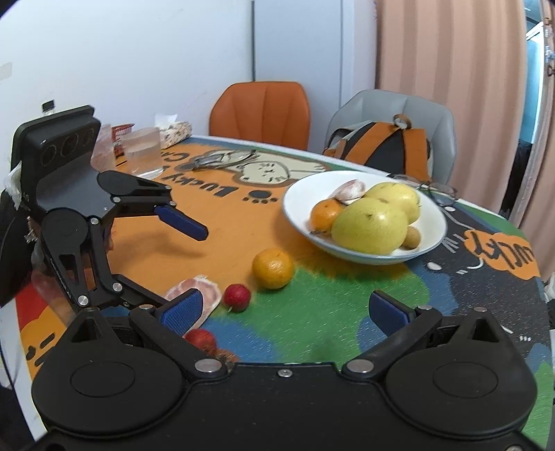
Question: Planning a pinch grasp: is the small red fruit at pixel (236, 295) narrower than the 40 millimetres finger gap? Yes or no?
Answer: yes

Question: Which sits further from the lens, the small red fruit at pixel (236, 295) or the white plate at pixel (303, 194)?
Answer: the white plate

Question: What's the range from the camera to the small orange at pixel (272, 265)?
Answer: ~225 millimetres

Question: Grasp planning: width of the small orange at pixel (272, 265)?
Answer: ~36 millimetres

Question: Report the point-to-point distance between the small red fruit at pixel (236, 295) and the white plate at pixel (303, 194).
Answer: ~180 millimetres

